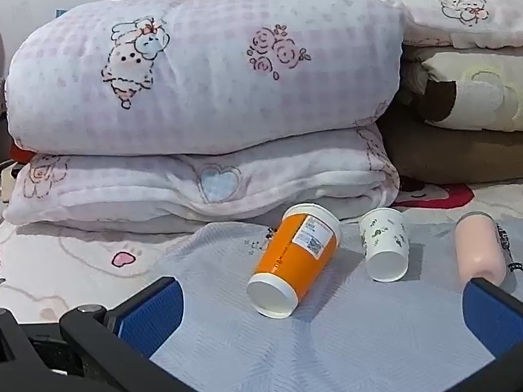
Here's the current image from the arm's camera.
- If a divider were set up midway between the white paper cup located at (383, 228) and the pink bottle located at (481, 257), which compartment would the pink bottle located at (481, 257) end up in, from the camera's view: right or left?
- right
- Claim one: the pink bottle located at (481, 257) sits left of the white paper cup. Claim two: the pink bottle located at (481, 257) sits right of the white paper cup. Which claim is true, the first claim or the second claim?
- the second claim
